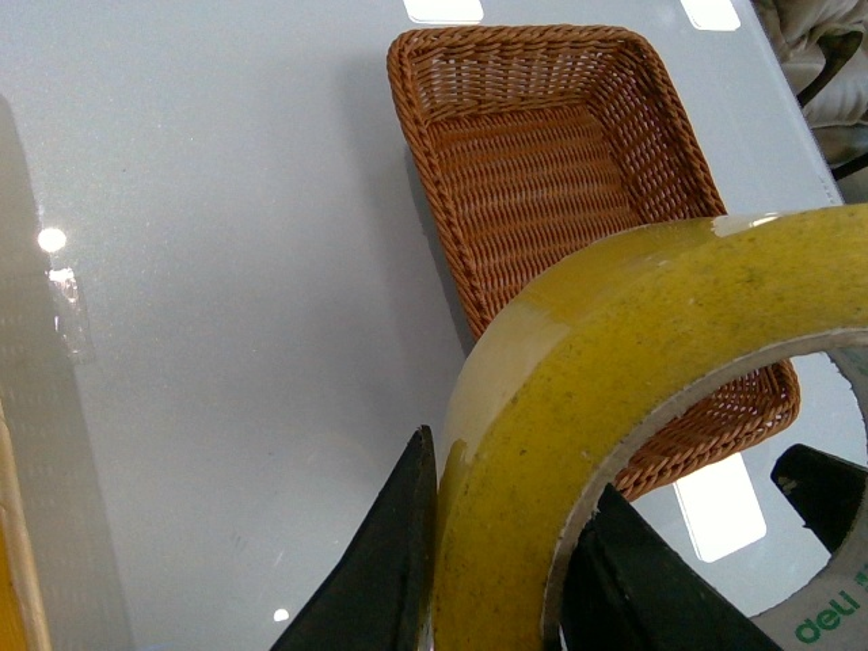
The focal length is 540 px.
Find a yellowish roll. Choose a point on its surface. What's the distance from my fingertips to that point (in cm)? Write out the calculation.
Where the fingertips would meet: pixel (481, 447), depth ≈ 10.2 cm
Yellowish roll: pixel (638, 339), depth ≈ 6.6 cm
Forward = object depth - fingertip depth = 6.6 - 10.2 = -3.6 cm
Right of the fingertips ≈ 1.6 cm
Down from the fingertips ≈ -2.1 cm
Total distance = √(forward² + right² + down²) = √((-3.6)² + 1.6² + (-2.1)²) = 4.5 cm
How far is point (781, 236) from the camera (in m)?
0.07
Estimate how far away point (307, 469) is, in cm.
33.3
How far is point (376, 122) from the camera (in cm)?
42.2
